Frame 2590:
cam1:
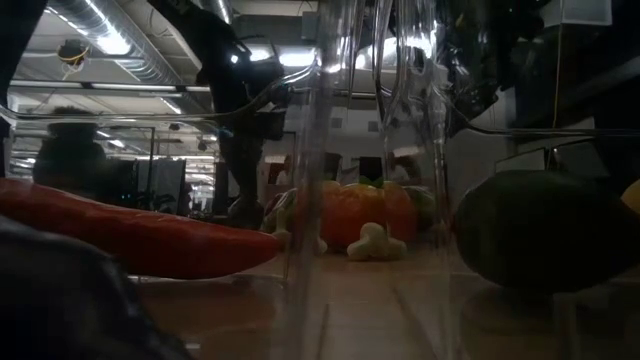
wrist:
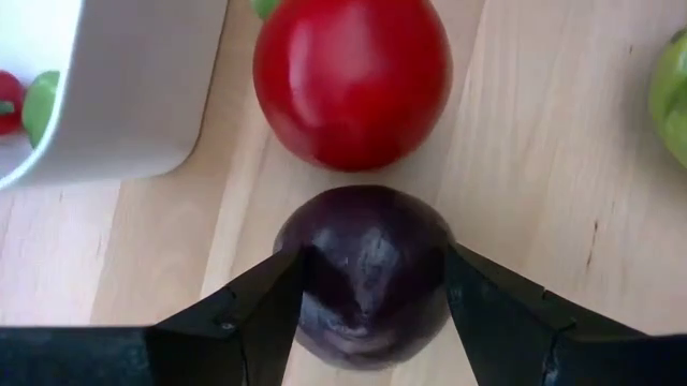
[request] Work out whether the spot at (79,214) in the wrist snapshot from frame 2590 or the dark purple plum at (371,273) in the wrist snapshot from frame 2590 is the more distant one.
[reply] spot at (79,214) in the wrist snapshot from frame 2590
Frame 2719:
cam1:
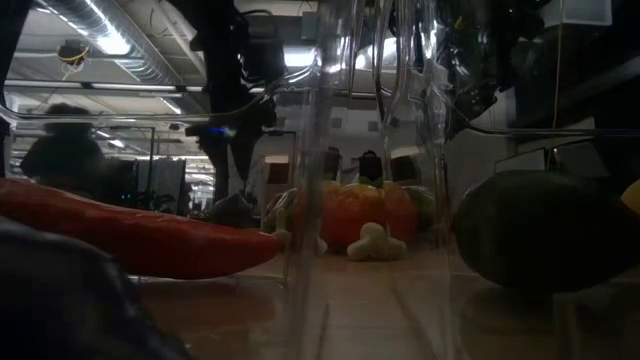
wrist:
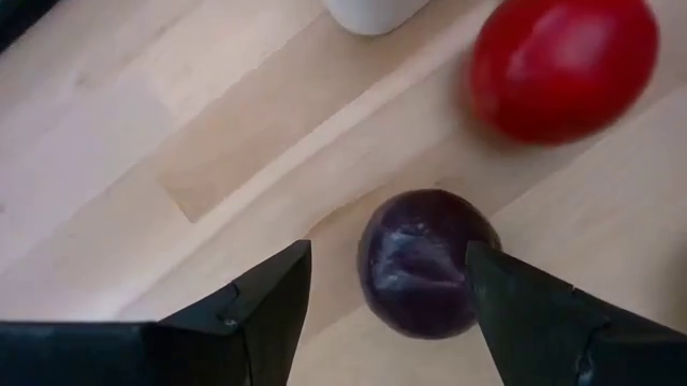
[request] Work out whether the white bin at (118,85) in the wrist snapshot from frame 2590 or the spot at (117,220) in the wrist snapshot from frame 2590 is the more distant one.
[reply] spot at (117,220) in the wrist snapshot from frame 2590
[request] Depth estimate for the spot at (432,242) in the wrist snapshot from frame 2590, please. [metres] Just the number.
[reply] 0.111
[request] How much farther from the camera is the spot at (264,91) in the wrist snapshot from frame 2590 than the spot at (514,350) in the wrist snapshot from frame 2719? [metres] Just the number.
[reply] 0.039
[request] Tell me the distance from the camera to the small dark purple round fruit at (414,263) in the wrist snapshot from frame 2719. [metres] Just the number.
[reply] 0.139
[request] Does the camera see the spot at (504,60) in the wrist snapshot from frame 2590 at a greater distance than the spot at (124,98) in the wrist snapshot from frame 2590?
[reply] Yes.
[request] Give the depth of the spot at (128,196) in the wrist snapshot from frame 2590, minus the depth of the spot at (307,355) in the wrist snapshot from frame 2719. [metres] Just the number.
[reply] -0.046
